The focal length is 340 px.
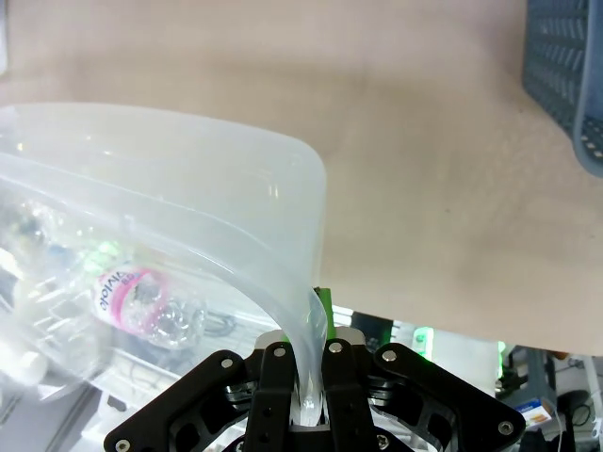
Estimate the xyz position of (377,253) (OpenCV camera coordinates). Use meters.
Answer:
(0.079, 0.022, 0.352)

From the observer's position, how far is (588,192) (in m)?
0.244

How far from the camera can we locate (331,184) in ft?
1.045

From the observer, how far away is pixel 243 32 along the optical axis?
256mm

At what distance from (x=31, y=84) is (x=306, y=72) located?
1.312 feet

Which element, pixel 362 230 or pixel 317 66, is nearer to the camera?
pixel 317 66

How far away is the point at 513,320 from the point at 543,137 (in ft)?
0.752

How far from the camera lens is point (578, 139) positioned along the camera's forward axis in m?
0.128

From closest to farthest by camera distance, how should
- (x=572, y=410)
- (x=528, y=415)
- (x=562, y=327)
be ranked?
(x=562, y=327), (x=528, y=415), (x=572, y=410)

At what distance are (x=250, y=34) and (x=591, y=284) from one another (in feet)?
1.465

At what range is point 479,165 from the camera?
0.269 metres

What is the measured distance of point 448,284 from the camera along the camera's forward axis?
35.0 cm

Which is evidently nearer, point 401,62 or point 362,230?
point 401,62

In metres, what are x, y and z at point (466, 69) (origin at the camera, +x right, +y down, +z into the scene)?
(0.130, -0.129, 0.227)

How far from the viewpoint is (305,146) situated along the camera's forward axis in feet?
0.997

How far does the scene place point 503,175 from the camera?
0.873ft

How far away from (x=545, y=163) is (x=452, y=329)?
0.230 m

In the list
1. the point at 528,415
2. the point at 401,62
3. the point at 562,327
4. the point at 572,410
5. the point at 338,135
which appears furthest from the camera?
the point at 572,410

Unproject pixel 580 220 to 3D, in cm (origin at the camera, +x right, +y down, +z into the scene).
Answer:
(27.9, -1.2, 26.2)

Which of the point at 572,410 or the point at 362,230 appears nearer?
the point at 362,230

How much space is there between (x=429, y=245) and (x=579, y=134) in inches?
8.36

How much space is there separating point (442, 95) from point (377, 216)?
131mm

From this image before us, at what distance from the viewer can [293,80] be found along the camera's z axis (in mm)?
272
